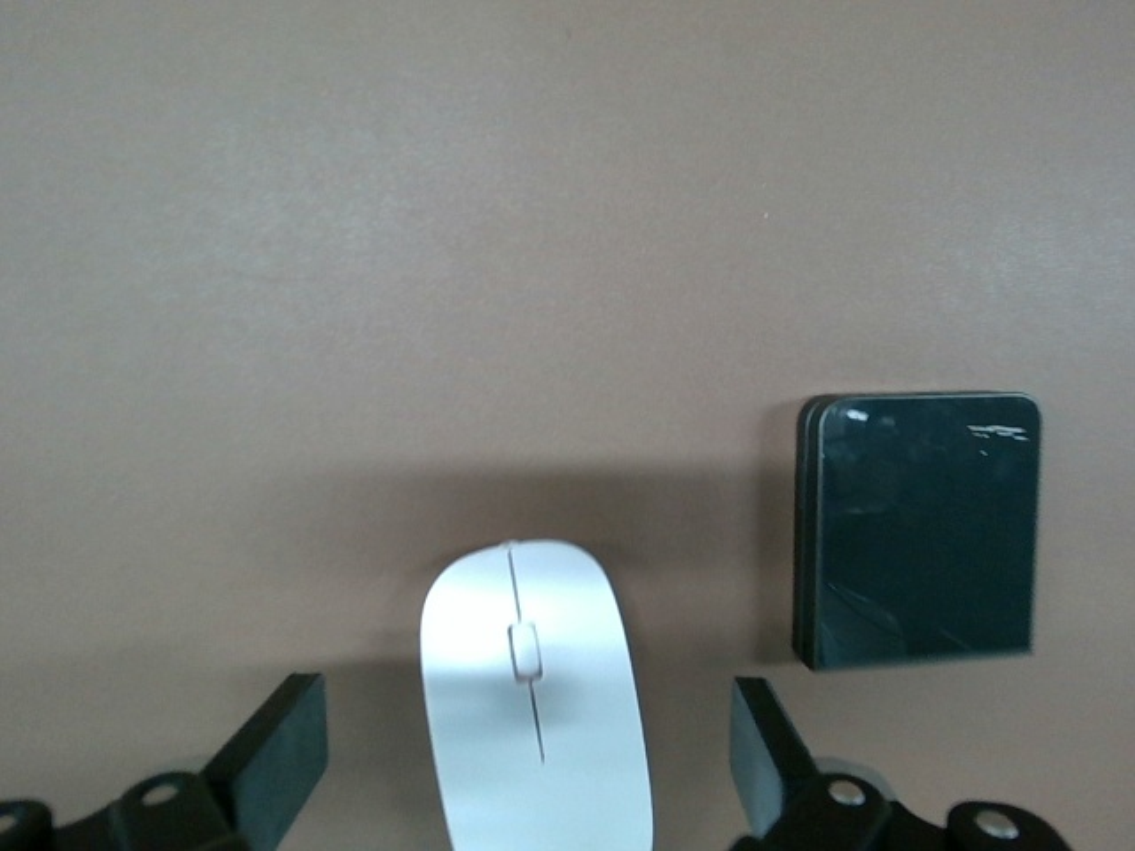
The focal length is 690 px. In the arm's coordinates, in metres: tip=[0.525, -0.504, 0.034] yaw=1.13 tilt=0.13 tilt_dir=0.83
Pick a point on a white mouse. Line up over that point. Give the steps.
White mouse: pixel (534, 701)
Where the gripper would land: (524, 651)
Offset right in the picture ≈ 0.002 m
Offset up in the picture ≈ -0.013 m
Picture right, in the arm's axes = (cos(yaw), sin(yaw)) = (cos(1.13), sin(1.13)) = (0.427, 0.904)
Picture up, in the arm's axes = (-sin(yaw), cos(yaw)) = (-0.904, 0.427)
Move = offset right × picture right + offset up × picture up = 0.002 × (0.427, 0.904) + (-0.013) × (-0.904, 0.427) = (0.013, -0.004) m
Target = tip + move = (0.525, -0.504) + (0.013, -0.004) = (0.538, -0.508) m
Distance to move = √(0.013² + (-0.004)²) = 0.014 m
Lined up before the move (within 0.02 m)? 0.014 < 0.02, so yes
